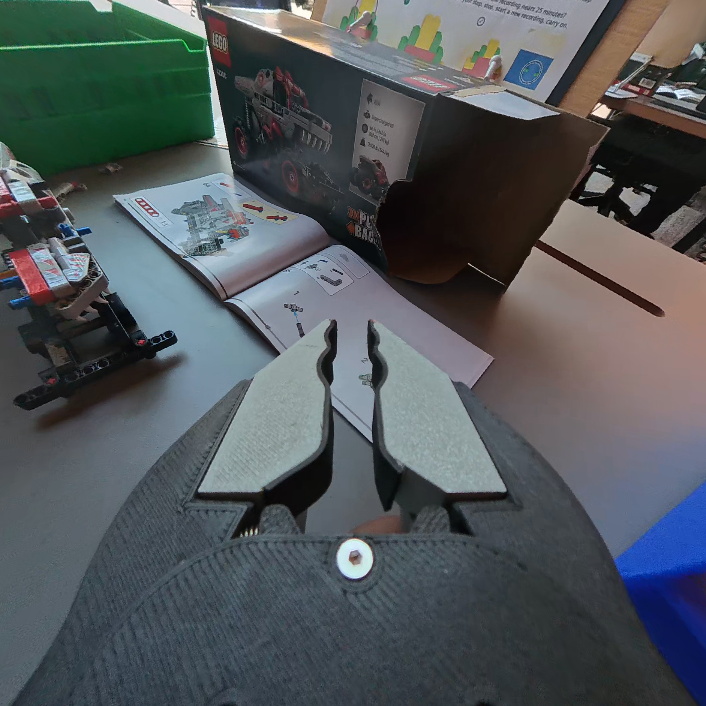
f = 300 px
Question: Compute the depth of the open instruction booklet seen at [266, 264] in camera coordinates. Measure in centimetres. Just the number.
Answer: 26.9

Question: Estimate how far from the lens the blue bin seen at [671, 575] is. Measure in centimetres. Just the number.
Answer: 11.8

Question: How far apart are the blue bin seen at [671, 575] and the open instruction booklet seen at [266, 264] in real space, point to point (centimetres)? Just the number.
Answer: 30.2

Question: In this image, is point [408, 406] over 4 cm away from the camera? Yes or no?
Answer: yes

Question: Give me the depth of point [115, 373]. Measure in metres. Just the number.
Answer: 0.203

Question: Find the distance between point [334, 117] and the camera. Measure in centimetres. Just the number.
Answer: 24.2

